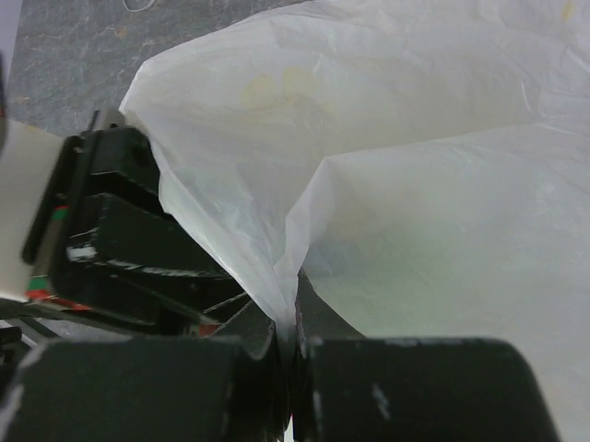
- Taking depth into account, what's the distance between the bag seen at 288,327 and pixel 100,383?
- 2.3 inches
- Estimate the distance from the camera to the bag seen at 288,327.
- 3.4 inches
- Between pixel 450,31 and pixel 100,383, which is further from where the shot was taken?
- pixel 450,31
- Estimate the camera's range to pixel 440,55.
- 10.1 inches
- whether pixel 45,77 is farther from the viewer than pixel 537,128
(Y/N)
- Y
